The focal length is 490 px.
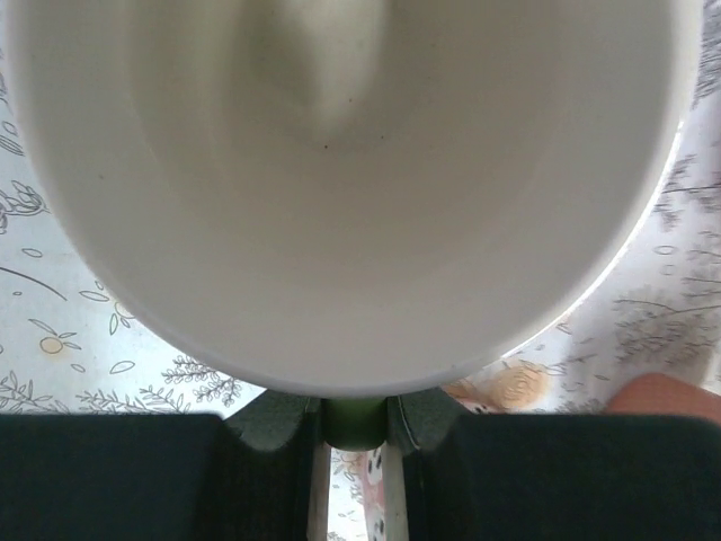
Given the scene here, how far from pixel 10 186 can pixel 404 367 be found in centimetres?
17.7

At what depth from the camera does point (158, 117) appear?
3.81 inches

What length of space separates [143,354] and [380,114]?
14.9 centimetres

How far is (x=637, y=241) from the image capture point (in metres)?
0.222

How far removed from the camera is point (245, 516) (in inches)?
1.79

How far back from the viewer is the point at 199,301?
0.081 m

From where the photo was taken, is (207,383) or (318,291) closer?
(318,291)

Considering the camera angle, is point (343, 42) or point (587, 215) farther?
point (343, 42)

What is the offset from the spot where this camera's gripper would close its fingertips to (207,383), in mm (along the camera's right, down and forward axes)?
(-70, 32, 73)

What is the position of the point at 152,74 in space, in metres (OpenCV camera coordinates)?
(-0.041, -0.039, 0.097)

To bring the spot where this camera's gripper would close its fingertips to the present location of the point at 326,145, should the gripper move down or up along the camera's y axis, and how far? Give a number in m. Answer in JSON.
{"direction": "up", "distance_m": 0.056}

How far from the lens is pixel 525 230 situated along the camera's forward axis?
0.286 ft

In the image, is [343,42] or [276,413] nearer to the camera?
[276,413]

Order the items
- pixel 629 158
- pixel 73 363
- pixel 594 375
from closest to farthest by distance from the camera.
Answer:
pixel 629 158 < pixel 73 363 < pixel 594 375

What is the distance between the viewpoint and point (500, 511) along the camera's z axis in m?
0.031

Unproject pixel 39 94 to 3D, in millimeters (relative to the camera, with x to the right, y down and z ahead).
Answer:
(-47, -26, 71)

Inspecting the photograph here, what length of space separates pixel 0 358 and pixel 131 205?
175mm

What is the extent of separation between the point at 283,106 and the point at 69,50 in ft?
0.216

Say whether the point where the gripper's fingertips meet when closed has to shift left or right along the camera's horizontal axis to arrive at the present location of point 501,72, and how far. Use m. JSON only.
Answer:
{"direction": "right", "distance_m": 0.030}

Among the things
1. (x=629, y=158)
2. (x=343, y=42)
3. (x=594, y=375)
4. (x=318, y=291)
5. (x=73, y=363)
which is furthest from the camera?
(x=594, y=375)

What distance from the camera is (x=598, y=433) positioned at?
1.29 inches

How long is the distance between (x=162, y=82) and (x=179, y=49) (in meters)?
0.012

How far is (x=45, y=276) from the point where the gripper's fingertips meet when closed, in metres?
0.135

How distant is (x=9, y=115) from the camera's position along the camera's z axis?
6.74 inches

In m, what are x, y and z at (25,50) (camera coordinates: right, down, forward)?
(-0.048, -0.032, 0.070)

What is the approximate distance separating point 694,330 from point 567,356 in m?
0.070

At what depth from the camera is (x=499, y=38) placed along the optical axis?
0.331ft
